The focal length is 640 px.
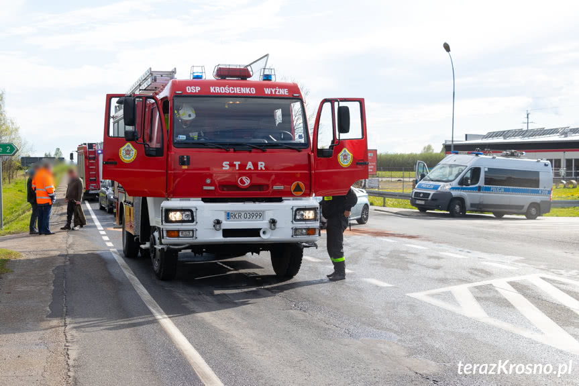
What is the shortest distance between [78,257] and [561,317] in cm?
909

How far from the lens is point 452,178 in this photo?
26.6 m

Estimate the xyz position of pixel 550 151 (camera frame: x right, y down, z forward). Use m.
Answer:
(25.11, -4.00, 61.84)

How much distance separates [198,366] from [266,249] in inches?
161

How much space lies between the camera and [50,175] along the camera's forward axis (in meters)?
17.2

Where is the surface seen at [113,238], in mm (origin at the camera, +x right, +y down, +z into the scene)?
(-4516, 1172, 16516)

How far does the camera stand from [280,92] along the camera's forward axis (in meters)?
9.30

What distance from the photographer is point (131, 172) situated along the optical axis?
8.75 m

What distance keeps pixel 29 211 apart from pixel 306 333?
29725 millimetres

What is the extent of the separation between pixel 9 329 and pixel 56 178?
15.0 metres

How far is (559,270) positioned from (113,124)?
7.42 meters

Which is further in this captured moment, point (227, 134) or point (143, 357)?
point (227, 134)

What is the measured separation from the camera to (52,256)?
504 inches

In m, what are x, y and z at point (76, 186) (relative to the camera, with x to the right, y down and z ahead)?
(-6.33, -0.18, 19.12)

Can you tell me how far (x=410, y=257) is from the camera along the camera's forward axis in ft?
40.3

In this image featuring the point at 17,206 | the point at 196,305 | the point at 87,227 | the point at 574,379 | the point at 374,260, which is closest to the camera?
the point at 574,379

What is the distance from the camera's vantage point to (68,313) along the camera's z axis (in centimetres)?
745

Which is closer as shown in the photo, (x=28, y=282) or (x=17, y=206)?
(x=28, y=282)

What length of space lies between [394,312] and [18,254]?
8571 millimetres

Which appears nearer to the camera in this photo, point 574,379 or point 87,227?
point 574,379

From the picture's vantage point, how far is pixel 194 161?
8.46 meters

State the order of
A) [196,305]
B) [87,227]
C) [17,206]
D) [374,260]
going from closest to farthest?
[196,305]
[374,260]
[87,227]
[17,206]

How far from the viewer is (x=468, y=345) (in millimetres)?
5906
